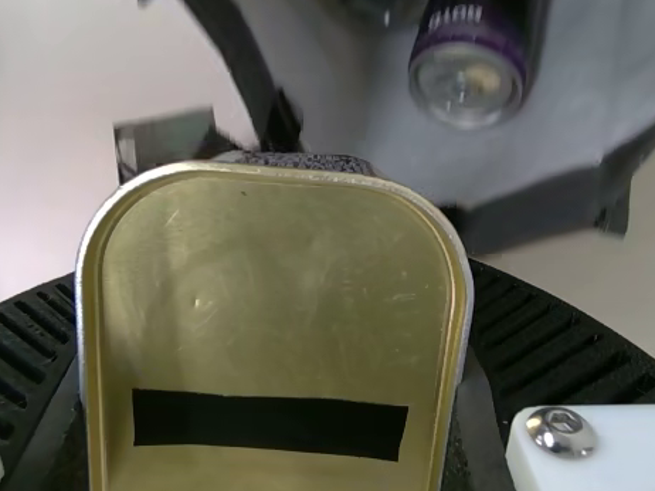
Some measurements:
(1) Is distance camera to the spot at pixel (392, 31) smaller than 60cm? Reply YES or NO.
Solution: YES
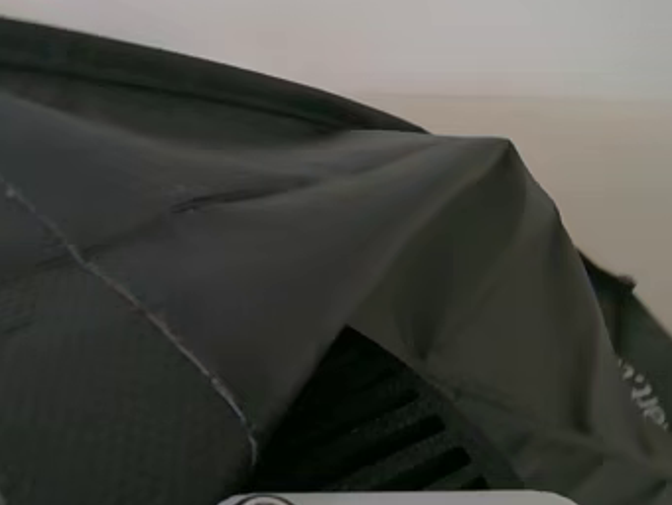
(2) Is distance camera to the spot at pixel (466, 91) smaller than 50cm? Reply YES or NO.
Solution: NO
